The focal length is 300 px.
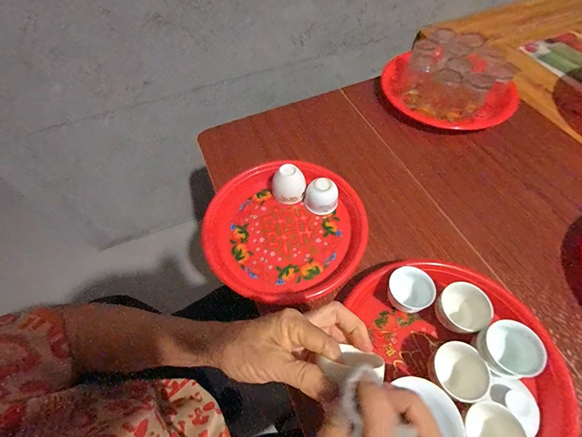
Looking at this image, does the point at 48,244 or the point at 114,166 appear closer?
the point at 114,166

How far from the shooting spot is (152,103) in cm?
73.1

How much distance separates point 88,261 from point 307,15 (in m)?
1.02

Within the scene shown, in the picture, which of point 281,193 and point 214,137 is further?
point 214,137

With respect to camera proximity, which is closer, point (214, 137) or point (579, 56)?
point (214, 137)

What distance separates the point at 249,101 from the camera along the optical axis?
81.8 cm

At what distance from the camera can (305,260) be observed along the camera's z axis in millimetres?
440

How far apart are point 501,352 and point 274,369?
0.895 feet

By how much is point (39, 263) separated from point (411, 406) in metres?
1.18

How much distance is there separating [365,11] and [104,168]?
0.81m

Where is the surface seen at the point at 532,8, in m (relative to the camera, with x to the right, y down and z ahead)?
(0.683, -0.593, 0.849)

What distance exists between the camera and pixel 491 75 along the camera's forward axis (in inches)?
20.25

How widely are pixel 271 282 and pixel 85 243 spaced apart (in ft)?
2.89

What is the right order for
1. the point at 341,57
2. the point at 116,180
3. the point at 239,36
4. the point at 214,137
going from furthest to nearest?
the point at 116,180 → the point at 341,57 → the point at 239,36 → the point at 214,137

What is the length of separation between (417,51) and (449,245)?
0.39 m

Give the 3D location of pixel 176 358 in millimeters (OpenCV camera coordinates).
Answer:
(-106, 129, 277)

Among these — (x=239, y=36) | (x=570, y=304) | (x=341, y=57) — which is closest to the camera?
(x=570, y=304)

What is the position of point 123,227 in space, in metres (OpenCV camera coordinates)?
(-0.575, 0.031, 1.029)

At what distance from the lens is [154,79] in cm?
68.4

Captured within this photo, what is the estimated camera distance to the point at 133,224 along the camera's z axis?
3.397 feet

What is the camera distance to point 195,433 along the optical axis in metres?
0.36

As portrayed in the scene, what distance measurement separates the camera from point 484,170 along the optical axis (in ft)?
1.73

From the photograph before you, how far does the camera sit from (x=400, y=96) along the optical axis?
0.62 meters
